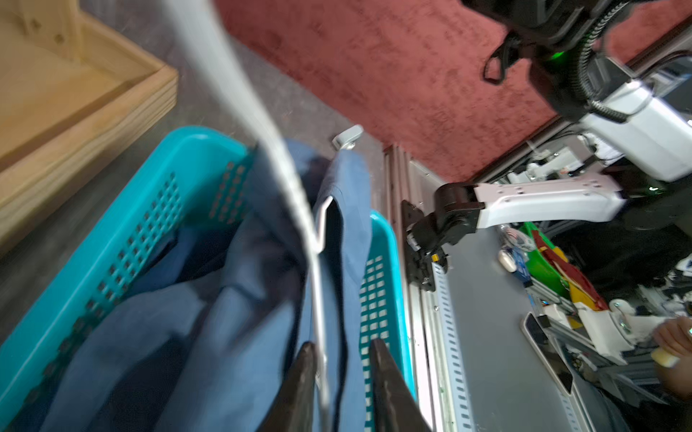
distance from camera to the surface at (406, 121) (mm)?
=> Somewhere near 671 mm.
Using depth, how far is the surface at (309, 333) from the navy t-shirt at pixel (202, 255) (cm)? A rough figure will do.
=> Around 14 cm, point to point.
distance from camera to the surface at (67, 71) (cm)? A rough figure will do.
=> Approximately 29 cm.
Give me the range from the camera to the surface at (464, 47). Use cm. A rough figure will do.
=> Its depth is about 54 cm.
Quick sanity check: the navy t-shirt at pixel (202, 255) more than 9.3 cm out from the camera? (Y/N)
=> Y.
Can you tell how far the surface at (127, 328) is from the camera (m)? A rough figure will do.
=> The surface at (127, 328) sits about 0.14 m away.
